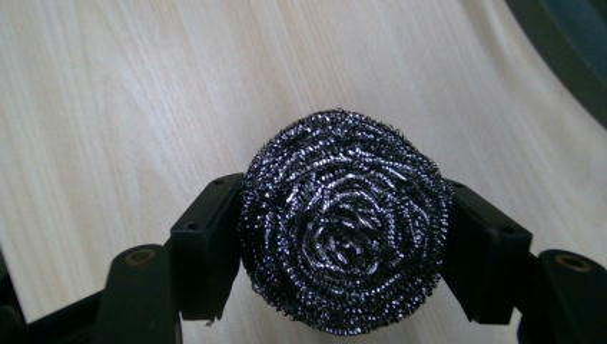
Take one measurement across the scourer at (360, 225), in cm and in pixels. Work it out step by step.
True span ≈ 5.2 cm
Endpoints: (243, 202), (445, 243)
Apparent span = √((445 − 243)² + (243 − 202)²) = 206 px
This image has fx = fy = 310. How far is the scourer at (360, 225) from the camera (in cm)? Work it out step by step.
Distance from the camera = focal length × true span / apparent span = 310 × 5.2 / 206 = 7.8 cm
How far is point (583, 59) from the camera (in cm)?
11.4
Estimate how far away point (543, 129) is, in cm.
12.5
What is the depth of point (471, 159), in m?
0.126
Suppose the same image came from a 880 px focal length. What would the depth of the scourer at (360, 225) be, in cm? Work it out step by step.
Distance from the camera = focal length × true span / apparent span = 880 × 5.2 / 206 = 22.2 cm
